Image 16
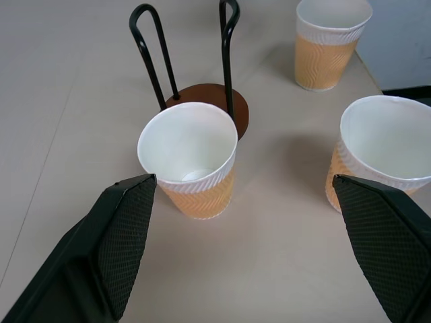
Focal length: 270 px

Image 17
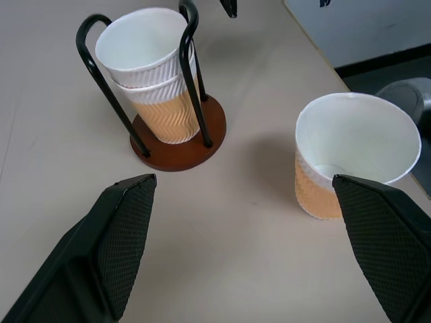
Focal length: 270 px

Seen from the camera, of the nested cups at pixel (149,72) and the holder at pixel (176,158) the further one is the holder.
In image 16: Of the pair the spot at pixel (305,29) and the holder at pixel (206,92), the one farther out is the holder at pixel (206,92).
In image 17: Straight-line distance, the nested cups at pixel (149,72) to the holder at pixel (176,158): 10.2 centimeters.
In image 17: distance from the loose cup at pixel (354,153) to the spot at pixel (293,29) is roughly 22.7 centimeters
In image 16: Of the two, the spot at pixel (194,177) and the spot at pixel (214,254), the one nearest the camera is the spot at pixel (214,254).
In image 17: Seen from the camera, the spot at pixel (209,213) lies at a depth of 24.1 centimeters.
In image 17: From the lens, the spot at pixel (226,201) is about 24.4 centimeters away.
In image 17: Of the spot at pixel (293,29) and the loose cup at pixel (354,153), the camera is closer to the loose cup at pixel (354,153).
